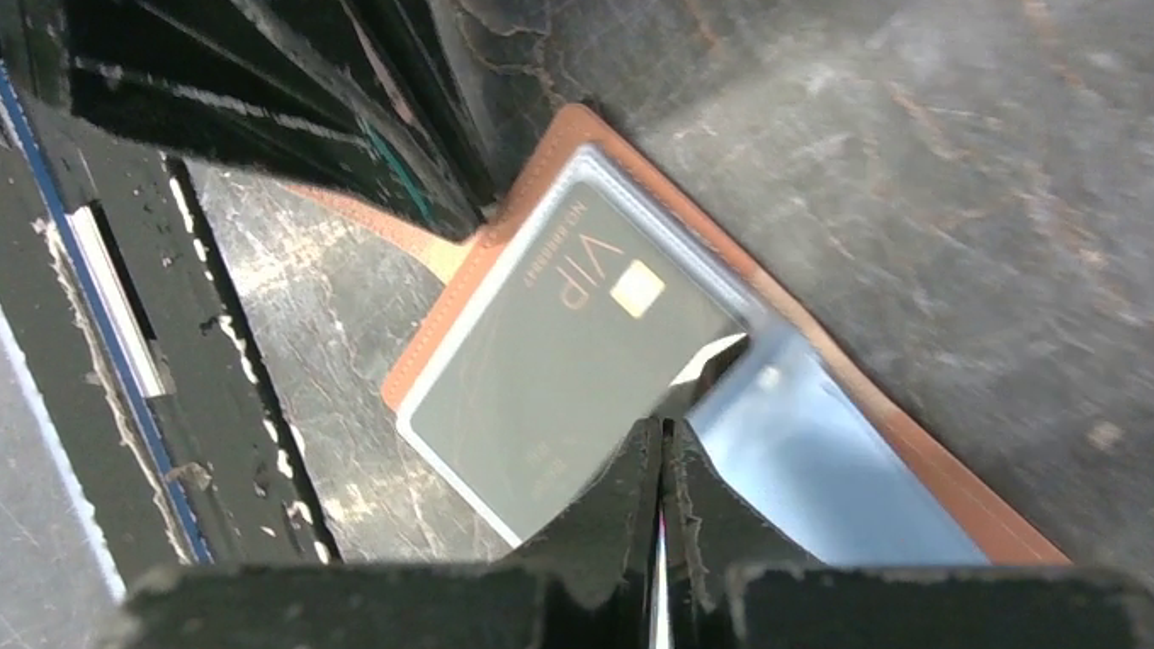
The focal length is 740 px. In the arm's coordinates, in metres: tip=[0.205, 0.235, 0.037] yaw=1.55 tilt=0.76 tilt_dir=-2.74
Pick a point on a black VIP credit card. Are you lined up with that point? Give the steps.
Black VIP credit card: at (595, 327)
Going straight down, the gripper lands at: (690, 409)
Gap right in the image ≈ -0.023 m
Gap up in the image ≈ 0.017 m
Image right, in the arm's axes = (cos(yaw), sin(yaw)) = (cos(1.55), sin(1.55)) = (0.021, 1.000)
Image up, in the arm's axes = (-sin(yaw), cos(yaw)) = (-1.000, 0.021)
Move = gap right · image right + gap up · image up = -0.023 · (0.021, 1.000) + 0.017 · (-1.000, 0.021) = (-0.017, -0.023) m
Goal = tip + move = (0.205, 0.235) + (-0.017, -0.023) = (0.188, 0.212) m
Length of the move = √((-0.017)² + (-0.023)²) = 0.029 m
Lined up (within 0.02 m)? 0.029 ≥ 0.02, so no
